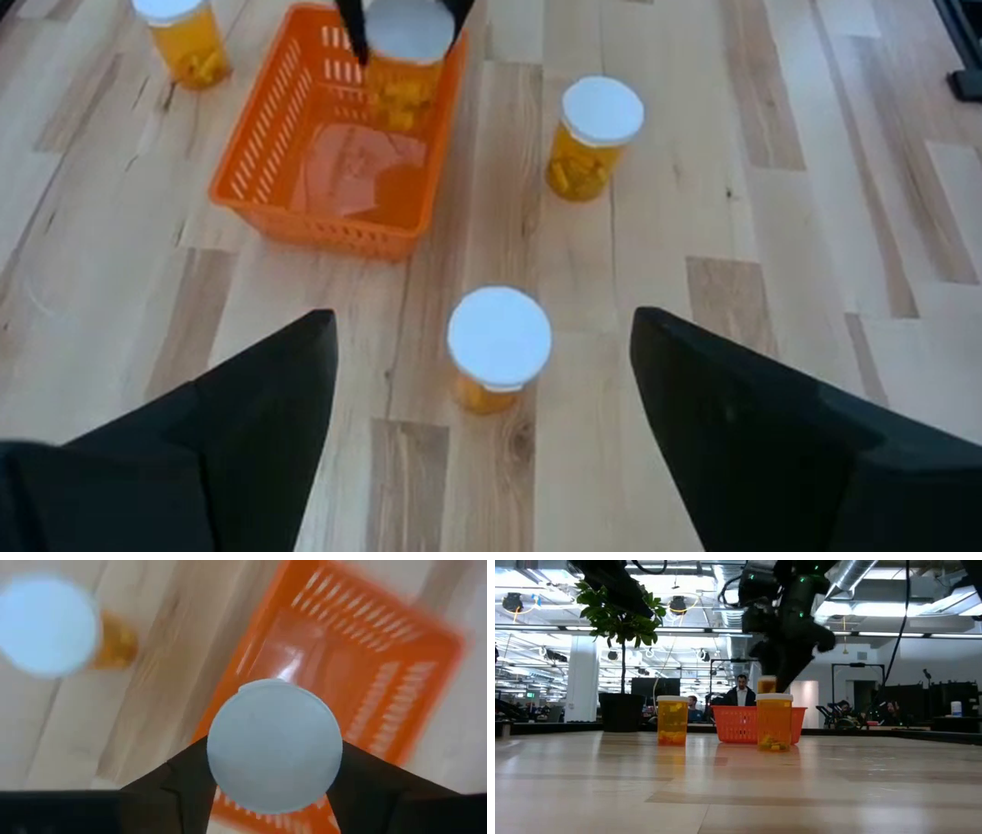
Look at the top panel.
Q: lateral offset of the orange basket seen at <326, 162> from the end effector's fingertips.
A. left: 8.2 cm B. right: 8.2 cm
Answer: A
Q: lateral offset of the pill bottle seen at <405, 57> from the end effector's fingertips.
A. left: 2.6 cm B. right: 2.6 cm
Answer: A
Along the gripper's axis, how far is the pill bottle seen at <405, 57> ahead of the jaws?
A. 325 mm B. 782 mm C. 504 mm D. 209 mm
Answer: D
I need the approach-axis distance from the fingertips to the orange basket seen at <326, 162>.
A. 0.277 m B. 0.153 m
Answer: A
